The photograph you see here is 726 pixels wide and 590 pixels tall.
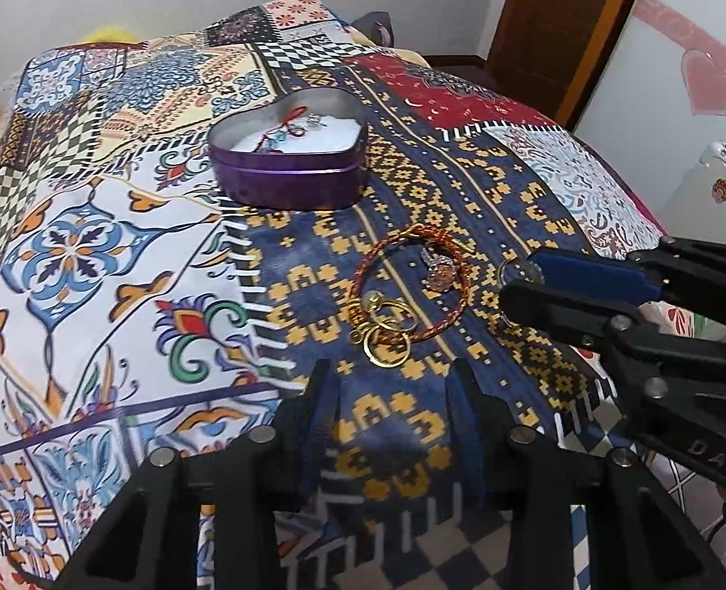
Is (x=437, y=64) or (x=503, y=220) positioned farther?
(x=437, y=64)

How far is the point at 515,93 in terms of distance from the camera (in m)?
1.659

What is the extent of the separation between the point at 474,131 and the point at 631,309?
19.5 centimetres

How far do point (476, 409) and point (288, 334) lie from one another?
0.285 feet

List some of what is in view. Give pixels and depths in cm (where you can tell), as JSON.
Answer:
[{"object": "purple heart-shaped tin", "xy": [289, 158], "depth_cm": 15.7}, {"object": "gold key rings", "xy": [385, 327]}, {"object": "red braided bracelet", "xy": [452, 313]}]

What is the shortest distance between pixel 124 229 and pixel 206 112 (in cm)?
13.4

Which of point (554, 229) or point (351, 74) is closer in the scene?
point (554, 229)

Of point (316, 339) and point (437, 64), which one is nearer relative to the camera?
point (316, 339)

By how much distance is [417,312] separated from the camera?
153mm

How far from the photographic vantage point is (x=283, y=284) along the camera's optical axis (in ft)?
0.527

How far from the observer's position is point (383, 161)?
8.20 inches

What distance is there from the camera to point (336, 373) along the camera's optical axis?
0.410 feet

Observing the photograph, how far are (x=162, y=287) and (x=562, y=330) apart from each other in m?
0.168

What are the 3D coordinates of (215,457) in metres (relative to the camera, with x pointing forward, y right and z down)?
(0.073, -0.037, 0.040)

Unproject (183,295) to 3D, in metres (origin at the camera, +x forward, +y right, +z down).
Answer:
(0.142, -0.082, 0.001)

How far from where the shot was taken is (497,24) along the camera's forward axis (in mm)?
1494

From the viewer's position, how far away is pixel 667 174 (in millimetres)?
684

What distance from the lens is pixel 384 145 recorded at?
21.8 cm
